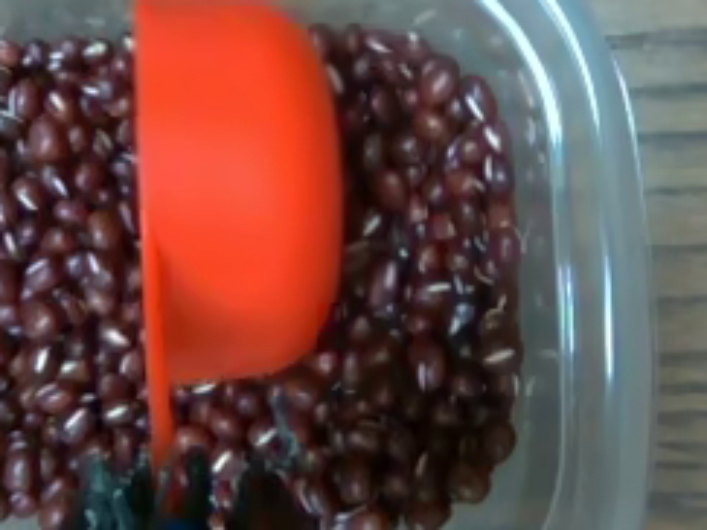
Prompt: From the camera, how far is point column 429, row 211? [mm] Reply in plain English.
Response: Looking through the camera, point column 429, row 211 is about 161 mm away.

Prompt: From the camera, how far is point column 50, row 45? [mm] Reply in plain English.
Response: Looking through the camera, point column 50, row 45 is about 165 mm away.

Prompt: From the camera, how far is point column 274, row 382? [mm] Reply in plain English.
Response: Looking through the camera, point column 274, row 382 is about 169 mm away.

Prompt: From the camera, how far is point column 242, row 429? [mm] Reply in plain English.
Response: Looking through the camera, point column 242, row 429 is about 170 mm away.

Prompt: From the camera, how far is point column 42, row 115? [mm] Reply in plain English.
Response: Looking through the camera, point column 42, row 115 is about 163 mm away.

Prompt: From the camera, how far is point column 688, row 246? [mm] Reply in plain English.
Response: Looking through the camera, point column 688, row 246 is about 187 mm away.

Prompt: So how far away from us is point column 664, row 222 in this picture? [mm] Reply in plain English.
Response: From the lens, point column 664, row 222 is about 187 mm away.

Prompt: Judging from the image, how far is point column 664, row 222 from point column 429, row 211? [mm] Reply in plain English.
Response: distance from point column 664, row 222 to point column 429, row 211 is roughly 52 mm

